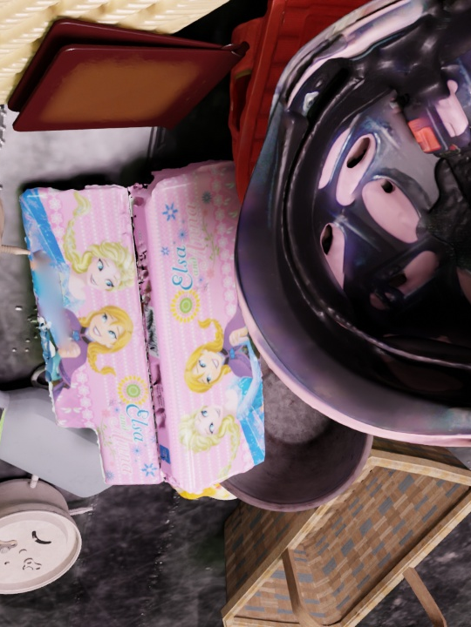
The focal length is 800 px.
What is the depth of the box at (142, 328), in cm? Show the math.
Endpoints: (159, 171), (203, 496)
Physical span ≈ 22.8 cm
Apparent span = √((203 - 159)² + (496 - 171)²) = 328 px
Depth = focal length · physical span / apparent span = 800 · 22.8 / 328 = 55.6 cm
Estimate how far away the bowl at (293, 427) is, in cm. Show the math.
Endpoints: (259, 360), (372, 440)
Physical span ≈ 11.3 cm
Apparent span = √((372 - 259)² + (440 - 360)²) = 138 px
Depth = focal length · physical span / apparent span = 800 · 11.3 / 138 = 65.5 cm
